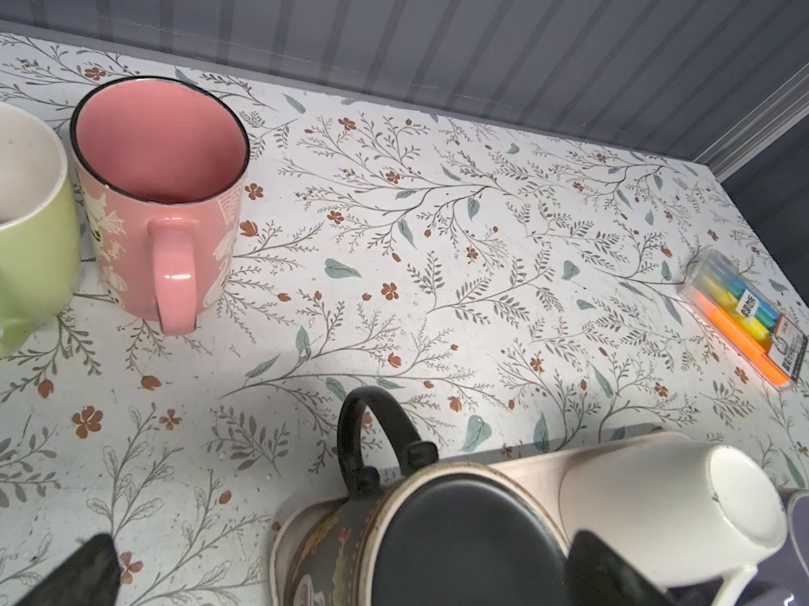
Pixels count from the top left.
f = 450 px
### Is pulling the white mug at (x=678, y=503) to the left in the photo a way to move it away from the pink mug at (x=160, y=140)?
no

### If the white mug at (x=678, y=503) and the pink mug at (x=160, y=140) were both pushed rightward across the camera's view, which of the pink mug at (x=160, y=140) or the white mug at (x=678, y=503) would be in the lead?
the white mug

### Scanning the photo from top to bottom, do you reach the white mug at (x=678, y=503) before the pink mug at (x=160, y=140)?
no

### If a scanner read this picture from top to bottom, which of the white mug at (x=678, y=503) or the pink mug at (x=160, y=140) would get scanned first?
the pink mug

